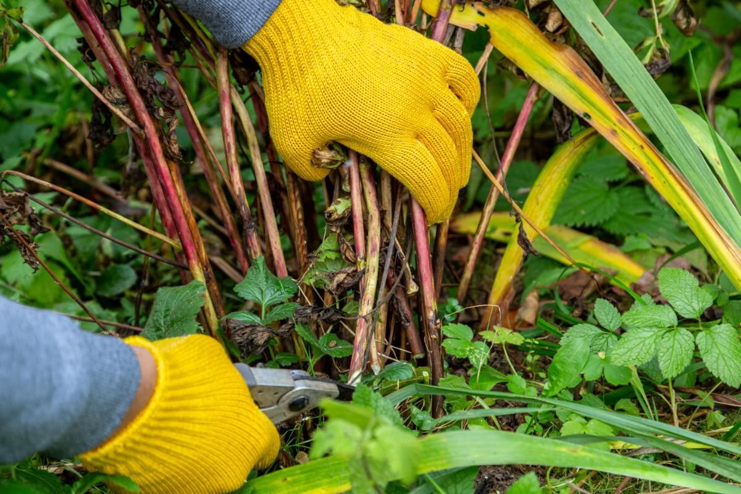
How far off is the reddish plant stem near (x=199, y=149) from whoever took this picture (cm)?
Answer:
approx. 72.5 centimetres
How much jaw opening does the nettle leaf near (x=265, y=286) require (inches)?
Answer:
approx. 1.4 inches
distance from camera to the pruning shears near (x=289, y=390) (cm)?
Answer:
approx. 58.7 centimetres
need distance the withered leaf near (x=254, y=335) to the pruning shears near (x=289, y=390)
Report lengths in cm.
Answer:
approx. 6.3 centimetres
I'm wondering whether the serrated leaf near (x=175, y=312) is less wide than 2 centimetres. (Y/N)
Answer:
N
